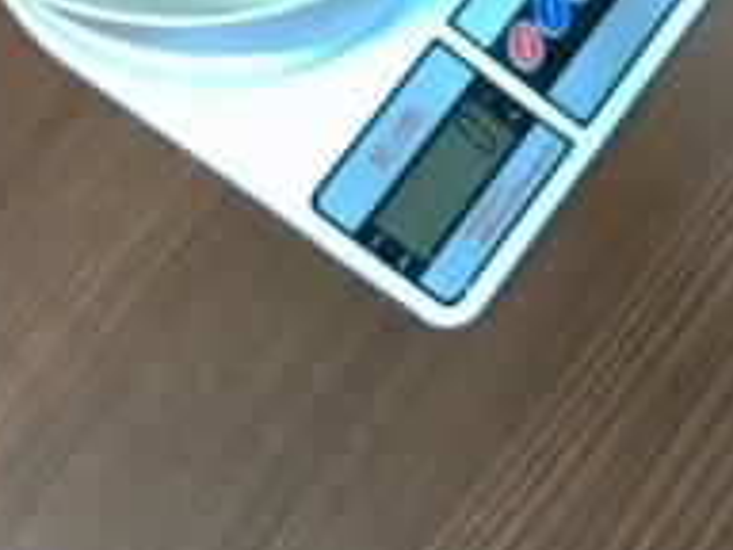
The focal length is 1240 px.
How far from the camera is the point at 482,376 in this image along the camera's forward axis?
1.310 feet

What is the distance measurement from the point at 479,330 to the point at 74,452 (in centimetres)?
13.0

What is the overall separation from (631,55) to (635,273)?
71 millimetres

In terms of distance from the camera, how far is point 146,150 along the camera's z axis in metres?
0.421

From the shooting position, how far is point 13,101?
0.426m

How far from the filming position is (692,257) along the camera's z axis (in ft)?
1.320

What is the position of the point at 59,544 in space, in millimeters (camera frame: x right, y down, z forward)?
(-91, 82, 398)

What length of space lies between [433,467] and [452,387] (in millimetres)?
26

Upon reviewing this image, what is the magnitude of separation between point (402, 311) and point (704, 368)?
0.100 m

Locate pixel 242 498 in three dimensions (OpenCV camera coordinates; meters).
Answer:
(-0.037, 0.070, 0.397)

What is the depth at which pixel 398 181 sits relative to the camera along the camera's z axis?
0.392 m

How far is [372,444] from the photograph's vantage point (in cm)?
39.7

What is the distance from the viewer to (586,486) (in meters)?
0.390

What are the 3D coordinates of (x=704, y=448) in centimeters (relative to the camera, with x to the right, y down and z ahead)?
(11.0, 5.6, 39.0)

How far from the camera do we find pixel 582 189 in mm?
409

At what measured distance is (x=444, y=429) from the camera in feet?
1.302

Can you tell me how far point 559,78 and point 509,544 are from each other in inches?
5.88

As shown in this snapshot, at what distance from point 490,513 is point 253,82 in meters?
0.152
